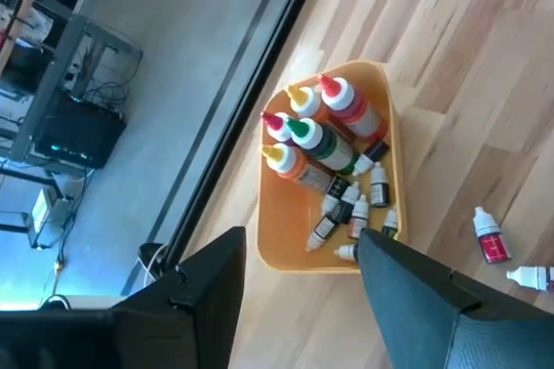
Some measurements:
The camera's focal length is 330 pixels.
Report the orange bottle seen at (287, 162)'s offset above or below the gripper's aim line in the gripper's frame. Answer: Down by 0.034 m.
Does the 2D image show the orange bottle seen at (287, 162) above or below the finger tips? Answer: Above.
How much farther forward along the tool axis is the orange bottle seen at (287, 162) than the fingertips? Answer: Approximately 0.220 m.
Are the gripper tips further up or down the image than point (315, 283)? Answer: Up.
